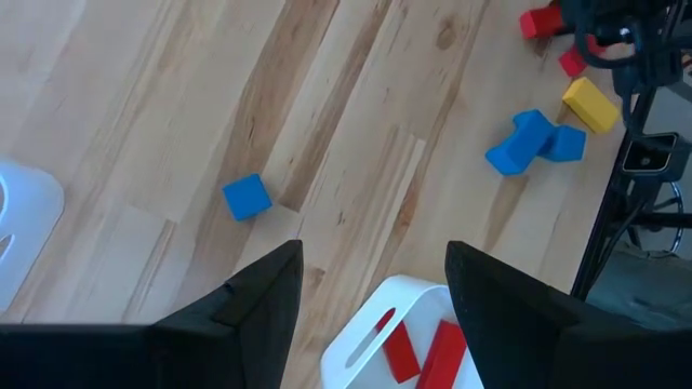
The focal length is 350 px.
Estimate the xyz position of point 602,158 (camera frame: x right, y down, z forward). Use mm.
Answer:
(299, -47, 407)

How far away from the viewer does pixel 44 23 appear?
27.0 cm

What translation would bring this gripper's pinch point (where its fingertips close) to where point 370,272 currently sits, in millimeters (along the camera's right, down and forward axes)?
(11, 53, 228)

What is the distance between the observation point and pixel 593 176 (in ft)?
1.324

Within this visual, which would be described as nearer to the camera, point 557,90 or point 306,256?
point 306,256

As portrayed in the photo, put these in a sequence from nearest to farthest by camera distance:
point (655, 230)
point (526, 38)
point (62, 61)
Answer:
point (62, 61), point (526, 38), point (655, 230)

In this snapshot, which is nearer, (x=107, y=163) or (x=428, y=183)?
(x=107, y=163)

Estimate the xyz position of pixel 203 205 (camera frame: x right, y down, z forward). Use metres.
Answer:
(-0.124, 0.007, 0.300)

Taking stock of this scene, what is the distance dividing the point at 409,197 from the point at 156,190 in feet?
0.747

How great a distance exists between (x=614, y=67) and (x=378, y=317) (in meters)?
0.295

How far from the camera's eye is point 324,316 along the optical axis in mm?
327

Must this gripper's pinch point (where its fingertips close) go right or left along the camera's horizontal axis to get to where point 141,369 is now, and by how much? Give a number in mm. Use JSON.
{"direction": "left", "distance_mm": 31}

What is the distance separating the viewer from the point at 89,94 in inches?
10.93

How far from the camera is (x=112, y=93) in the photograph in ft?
0.924

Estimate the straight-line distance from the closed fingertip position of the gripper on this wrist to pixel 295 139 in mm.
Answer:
229

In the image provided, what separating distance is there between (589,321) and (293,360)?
11.91 inches

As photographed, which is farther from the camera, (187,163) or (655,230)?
(655,230)

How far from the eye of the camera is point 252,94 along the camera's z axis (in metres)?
0.309

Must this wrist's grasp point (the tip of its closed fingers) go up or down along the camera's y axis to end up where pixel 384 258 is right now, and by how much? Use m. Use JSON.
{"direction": "down", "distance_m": 0.040}

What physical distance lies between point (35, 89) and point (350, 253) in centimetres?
28.8

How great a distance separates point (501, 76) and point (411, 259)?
218 millimetres

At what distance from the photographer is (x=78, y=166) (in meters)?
0.276

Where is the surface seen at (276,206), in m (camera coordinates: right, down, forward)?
(-0.065, 0.008, 0.315)

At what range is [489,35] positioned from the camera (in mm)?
369

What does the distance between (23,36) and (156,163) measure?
133mm

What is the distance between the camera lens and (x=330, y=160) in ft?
1.073

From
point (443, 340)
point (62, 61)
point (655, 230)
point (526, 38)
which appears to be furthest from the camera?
point (655, 230)
